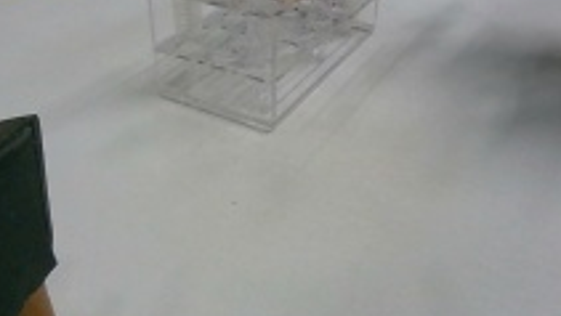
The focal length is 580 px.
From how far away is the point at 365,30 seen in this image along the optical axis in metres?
0.42

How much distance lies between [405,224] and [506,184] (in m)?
0.06

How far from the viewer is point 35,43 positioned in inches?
15.85

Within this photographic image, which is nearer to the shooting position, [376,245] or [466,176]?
[376,245]

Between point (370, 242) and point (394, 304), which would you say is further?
point (370, 242)

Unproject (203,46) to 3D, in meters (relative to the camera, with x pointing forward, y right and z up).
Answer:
(0.325, -0.044, 0.064)

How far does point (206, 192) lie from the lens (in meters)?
0.28

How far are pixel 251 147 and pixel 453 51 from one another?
7.04 inches

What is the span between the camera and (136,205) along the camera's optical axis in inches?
10.67

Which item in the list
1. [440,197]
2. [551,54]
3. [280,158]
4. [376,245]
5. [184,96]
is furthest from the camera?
[551,54]

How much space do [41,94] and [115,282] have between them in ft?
0.54

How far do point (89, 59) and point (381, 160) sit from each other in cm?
21.1

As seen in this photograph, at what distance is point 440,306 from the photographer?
22.8 cm

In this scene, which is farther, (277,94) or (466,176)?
(277,94)

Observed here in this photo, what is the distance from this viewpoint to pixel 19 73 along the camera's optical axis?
37.0 cm

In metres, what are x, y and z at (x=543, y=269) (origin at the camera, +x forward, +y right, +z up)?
(0.243, 0.109, -0.046)

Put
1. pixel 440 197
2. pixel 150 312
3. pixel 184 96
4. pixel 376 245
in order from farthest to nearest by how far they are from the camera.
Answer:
pixel 184 96 > pixel 440 197 > pixel 376 245 > pixel 150 312

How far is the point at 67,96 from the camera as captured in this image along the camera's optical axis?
0.35 meters

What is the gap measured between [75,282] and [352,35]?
0.876ft

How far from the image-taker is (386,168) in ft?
0.97

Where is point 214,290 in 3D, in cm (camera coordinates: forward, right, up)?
(23.2, -2.6, -5.2)

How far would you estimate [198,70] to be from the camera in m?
0.35

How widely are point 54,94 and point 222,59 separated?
0.357ft
